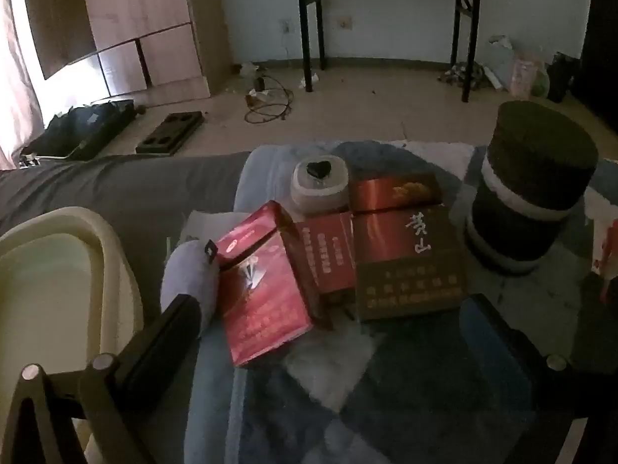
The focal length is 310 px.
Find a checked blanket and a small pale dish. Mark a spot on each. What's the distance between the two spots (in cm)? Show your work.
Checked blanket: at (381, 403), depth: about 14.7 cm
Small pale dish: at (319, 188), depth: about 22.6 cm
Difference across the image: about 13.0 cm
Depth difference = 22.6 - 14.7 = 7.9 cm
Straight-line distance = sqrt(difference across the image^2 + depth difference^2) = sqrt(13.0^2 + 7.9^2) = 15.2 cm
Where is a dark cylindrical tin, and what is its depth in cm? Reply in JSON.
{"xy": [528, 190], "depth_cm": 14.4}
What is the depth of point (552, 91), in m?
1.504
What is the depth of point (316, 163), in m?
0.236
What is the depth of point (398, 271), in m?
0.150
